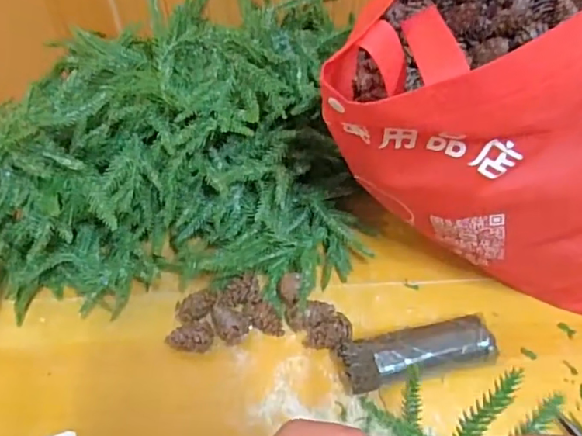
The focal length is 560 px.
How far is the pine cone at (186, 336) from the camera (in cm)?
42.2
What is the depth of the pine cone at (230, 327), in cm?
42.7
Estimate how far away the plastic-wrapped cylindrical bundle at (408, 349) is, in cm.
40.0
